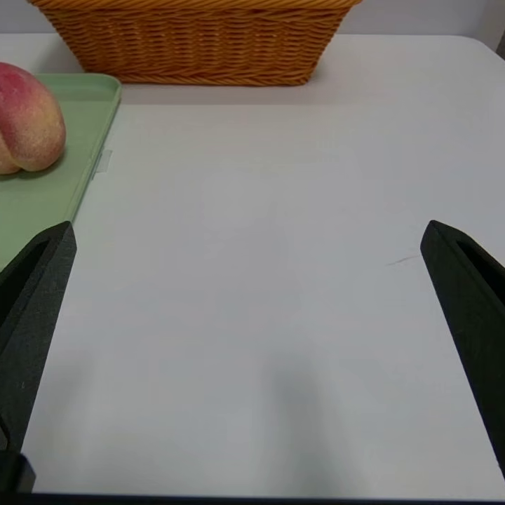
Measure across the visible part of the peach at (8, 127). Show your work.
Actual size ~ 7.1 cm
Opposite edges: (2, 62), (13, 173)
Apparent size = sqrt((13 - 2)**2 + (173 - 62)**2) = 112 px
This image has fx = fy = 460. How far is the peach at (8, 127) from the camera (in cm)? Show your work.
Depth = focal length * actual size / apparent size = 460 * 7.1 / 112 = 29.2 cm
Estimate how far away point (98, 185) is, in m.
0.324
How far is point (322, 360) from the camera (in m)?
0.217
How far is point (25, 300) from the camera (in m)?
0.088
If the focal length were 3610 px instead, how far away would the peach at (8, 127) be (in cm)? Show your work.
Depth = focal length * actual size / apparent size = 3610 * 7.1 / 112 = 228.8 cm
